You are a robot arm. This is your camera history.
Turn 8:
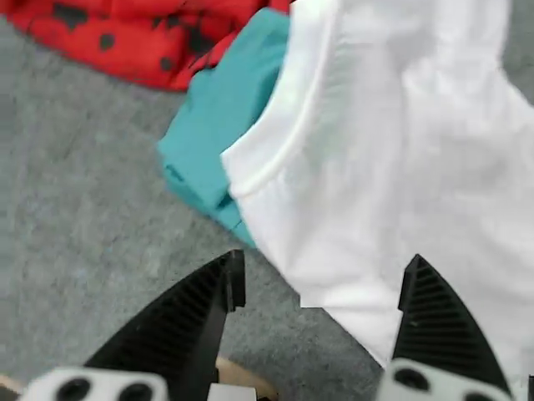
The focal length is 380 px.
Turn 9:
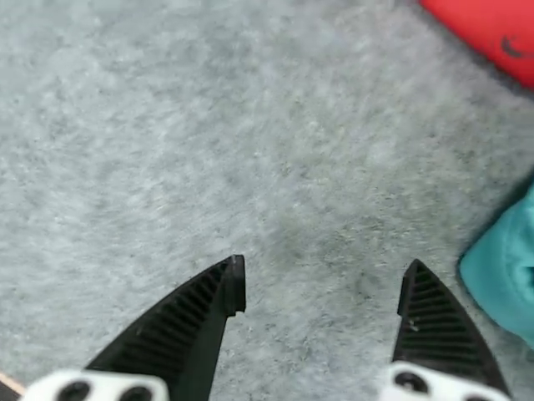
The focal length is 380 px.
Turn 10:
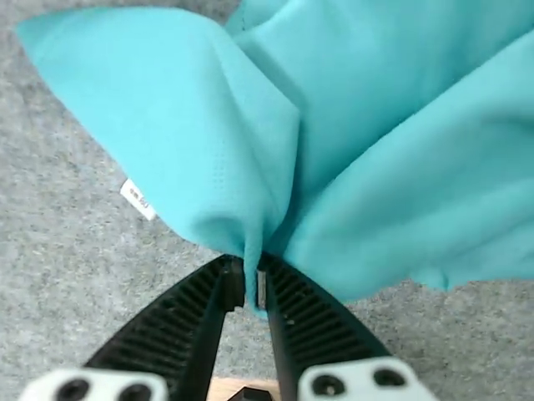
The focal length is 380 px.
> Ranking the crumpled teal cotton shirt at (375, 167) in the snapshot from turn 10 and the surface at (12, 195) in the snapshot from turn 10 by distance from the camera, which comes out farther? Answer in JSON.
{"value": "surface at (12, 195) in the snapshot from turn 10"}
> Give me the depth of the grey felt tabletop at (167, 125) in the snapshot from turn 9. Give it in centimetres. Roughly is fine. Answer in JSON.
{"value_cm": 14}
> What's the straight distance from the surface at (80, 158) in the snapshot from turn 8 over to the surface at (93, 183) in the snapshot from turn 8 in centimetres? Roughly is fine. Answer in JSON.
{"value_cm": 2}
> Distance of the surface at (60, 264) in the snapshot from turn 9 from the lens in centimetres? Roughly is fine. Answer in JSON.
{"value_cm": 16}
